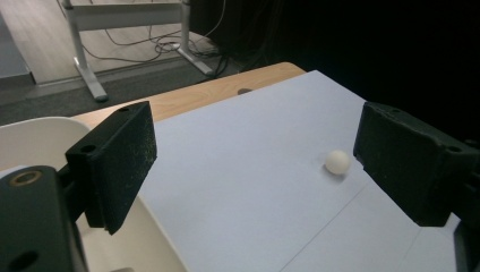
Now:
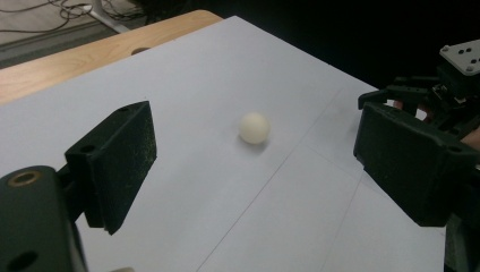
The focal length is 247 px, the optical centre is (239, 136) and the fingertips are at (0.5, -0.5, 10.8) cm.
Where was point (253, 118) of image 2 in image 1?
[337, 154]
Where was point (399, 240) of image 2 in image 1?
out of view
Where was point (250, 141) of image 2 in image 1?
[333, 171]
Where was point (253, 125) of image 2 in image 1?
[337, 159]
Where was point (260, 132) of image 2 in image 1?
[343, 165]
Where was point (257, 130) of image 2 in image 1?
[340, 164]
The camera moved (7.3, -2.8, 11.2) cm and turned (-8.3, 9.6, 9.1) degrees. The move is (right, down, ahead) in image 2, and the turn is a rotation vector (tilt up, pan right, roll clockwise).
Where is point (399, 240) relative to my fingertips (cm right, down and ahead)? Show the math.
Match in image 1: out of view, so can't triangulate
Depth by eye ≈ 27.2 cm
Right of the camera ≈ 17.8 cm
Down from the camera ≈ 11.7 cm
From the fingertips = (right, down, depth) - fingertips = (17.8, 11.7, 27.2) - (0.5, -0.5, 10.8) = (17.3, 12.2, 16.4) cm
Is that point where the fingertips would close? no
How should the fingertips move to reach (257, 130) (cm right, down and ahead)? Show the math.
Match in image 1: (340, 164)
Lens distortion: small
With the camera's turn undone = (340, 164) rotated by (8.3, -9.6, -9.1) degrees = (295, 115)
Parallax in x = 295 - 257 = 38 px
Pixels from centre = 295 - 239 = 56 px
Depth = (focal length × move right - pixels from centre × move ahead) / parallax = (247 × 7.3 - 56 × 11.2) / 38 = (1803.1 - 627.2) / 38 = 1175.9 / 38 = 30.9 cm
Right of the camera = (x - centre x) × depth / focal length = (257 - 239) × 30.9 / 247 = 2.3 cm
Down from the camera = (y - centre y) × depth / focal length = (130 - 136) × 30.9 / 247 = -0.8 cm
From the fingertips = (right, down, depth) - fingertips = (2.3, -0.8, 30.9) - (0.5, -0.5, 10.8) = (1.8, -0.3, 20.1) cm
Is that point where the fingertips would close? no
